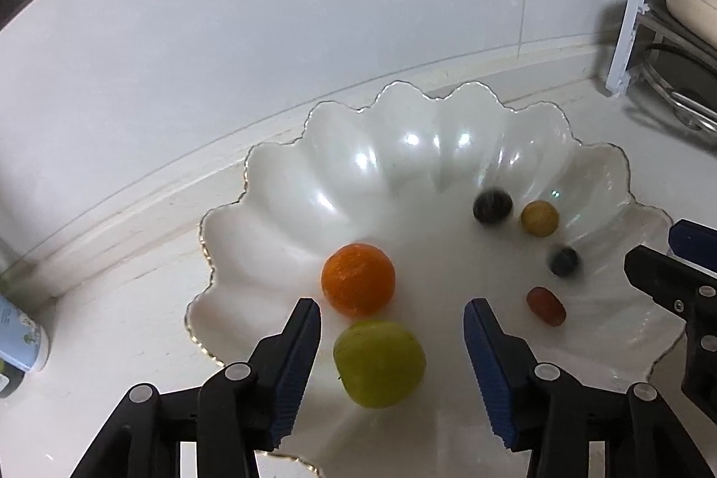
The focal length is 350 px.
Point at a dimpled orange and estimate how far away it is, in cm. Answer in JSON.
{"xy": [357, 279], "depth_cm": 19.5}
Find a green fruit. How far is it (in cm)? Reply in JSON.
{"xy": [379, 362], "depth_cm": 15.4}
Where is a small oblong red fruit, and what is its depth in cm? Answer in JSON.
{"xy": [545, 305], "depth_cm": 19.4}
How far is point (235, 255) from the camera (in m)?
0.199
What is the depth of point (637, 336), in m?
0.148
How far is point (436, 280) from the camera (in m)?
0.229
